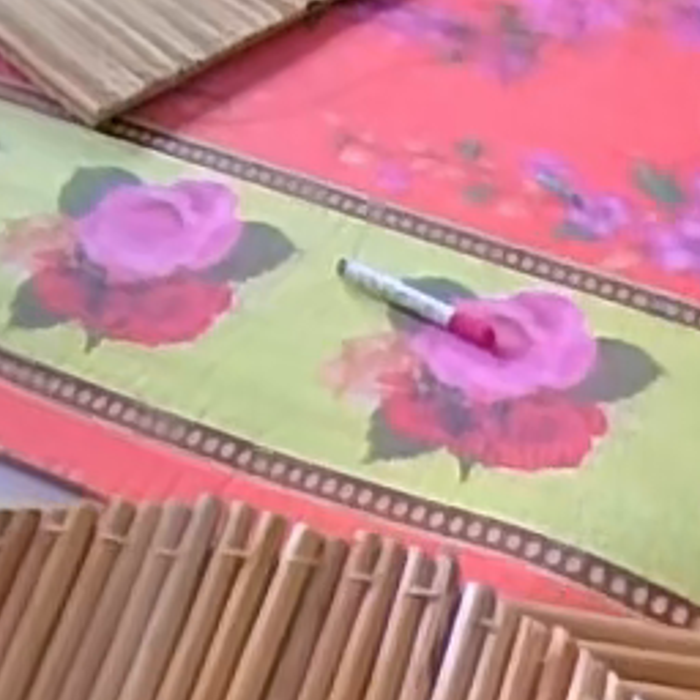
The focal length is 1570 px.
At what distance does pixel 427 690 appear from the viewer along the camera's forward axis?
35.3 centimetres

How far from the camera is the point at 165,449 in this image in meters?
0.833

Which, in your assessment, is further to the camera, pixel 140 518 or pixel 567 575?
pixel 567 575

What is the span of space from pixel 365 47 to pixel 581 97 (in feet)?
0.516

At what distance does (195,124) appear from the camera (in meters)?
1.042

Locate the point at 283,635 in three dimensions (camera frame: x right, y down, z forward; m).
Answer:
(-0.015, 0.066, 0.364)

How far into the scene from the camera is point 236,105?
105.0 cm

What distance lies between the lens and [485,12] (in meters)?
1.128

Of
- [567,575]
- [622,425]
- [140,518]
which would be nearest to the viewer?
[140,518]

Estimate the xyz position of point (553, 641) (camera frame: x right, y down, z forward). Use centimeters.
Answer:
(4.7, 6.7, 36.0)

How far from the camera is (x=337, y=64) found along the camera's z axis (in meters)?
1.079

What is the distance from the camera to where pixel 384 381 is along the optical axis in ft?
2.836

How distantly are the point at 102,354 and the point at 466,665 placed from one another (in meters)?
0.556

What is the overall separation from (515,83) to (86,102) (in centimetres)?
29.0

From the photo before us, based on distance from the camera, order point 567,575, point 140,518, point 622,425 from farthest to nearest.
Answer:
point 622,425
point 567,575
point 140,518

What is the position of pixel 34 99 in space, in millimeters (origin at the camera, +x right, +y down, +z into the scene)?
(-212, -169, 1059)

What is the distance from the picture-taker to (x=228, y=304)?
90.5 cm

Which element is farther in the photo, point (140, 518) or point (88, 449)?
point (88, 449)

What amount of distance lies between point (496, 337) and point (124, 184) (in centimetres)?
27.3

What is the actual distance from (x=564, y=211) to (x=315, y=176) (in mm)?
160

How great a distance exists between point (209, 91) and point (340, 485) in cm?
37.0

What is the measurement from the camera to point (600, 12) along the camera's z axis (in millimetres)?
1126
